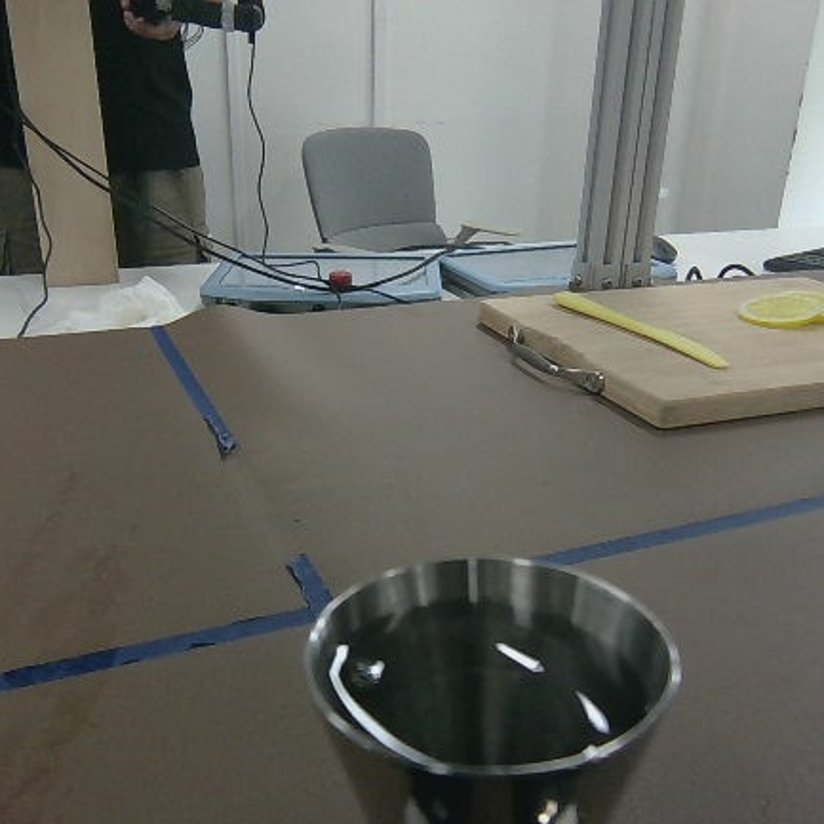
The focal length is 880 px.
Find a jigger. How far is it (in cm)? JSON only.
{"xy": [470, 665], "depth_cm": 22.0}
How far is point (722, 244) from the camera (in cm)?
158.7
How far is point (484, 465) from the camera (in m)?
0.453
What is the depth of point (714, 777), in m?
0.257
